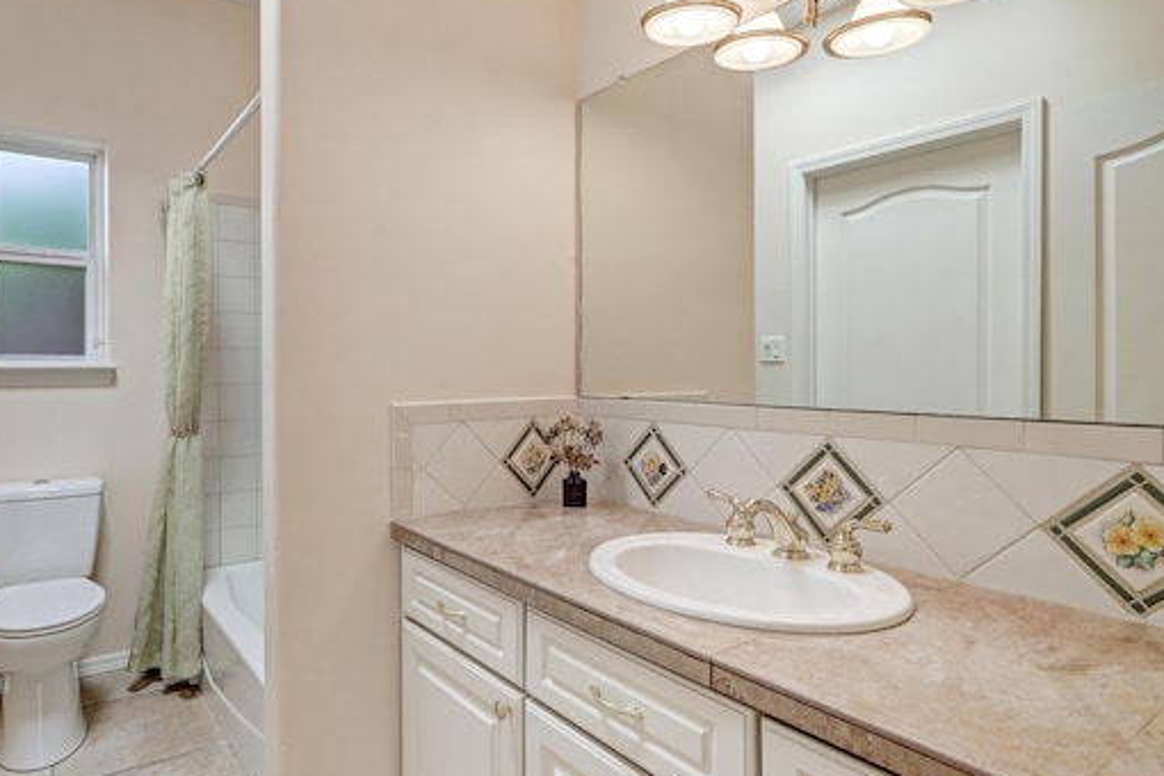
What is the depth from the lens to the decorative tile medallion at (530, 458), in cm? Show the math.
Edge pixels: (544, 430), (512, 475)
True size across the view ≈ 14.5 cm
Apparent size = √((544 − 512)² + (475 − 430)²) = 55 px
Focal length ≈ 670 px
Depth = focal length × true size / apparent size = 670 × 14.5 / 55 = 176.6 cm
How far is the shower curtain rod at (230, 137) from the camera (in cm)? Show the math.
Edge pixels: (261, 95), (196, 174)
True size across the view ≈ 33.9 cm
Apparent size = √((261 − 196)² + (174 − 95)²) = 102 px
Depth = focal length × true size / apparent size = 670 × 33.9 / 102 = 222.7 cm
